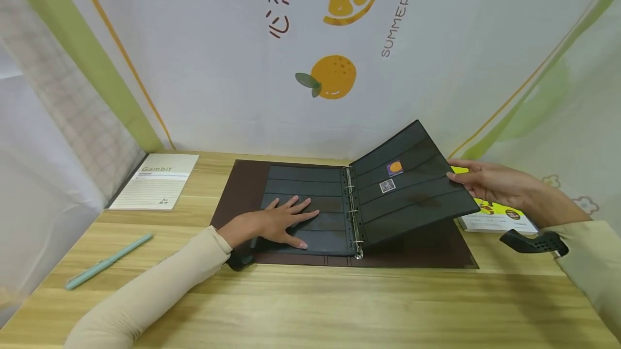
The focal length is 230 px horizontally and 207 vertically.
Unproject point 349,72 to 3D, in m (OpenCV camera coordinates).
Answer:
(0.078, -0.235, 0.467)

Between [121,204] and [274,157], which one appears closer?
[121,204]

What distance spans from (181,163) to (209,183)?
0.116 m

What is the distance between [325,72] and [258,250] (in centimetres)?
42.3

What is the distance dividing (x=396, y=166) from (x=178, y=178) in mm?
540

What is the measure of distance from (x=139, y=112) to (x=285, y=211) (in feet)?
1.400

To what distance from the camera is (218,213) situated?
51.5 cm

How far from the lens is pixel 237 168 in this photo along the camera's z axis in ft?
2.064

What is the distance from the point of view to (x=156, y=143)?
62.6 centimetres

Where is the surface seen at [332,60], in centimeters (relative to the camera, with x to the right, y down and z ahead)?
(4.2, -25.3, 44.8)

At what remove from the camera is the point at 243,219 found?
0.399 metres

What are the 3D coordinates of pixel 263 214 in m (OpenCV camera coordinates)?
(-0.090, 0.083, 0.428)

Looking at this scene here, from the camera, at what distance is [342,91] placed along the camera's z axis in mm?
498

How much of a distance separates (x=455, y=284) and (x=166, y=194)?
65.8 cm

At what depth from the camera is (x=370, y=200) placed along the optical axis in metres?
0.503

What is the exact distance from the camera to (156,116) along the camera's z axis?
0.571 meters

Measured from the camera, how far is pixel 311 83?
1.578 feet

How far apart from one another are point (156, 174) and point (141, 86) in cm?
23.2

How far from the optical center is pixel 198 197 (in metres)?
0.544
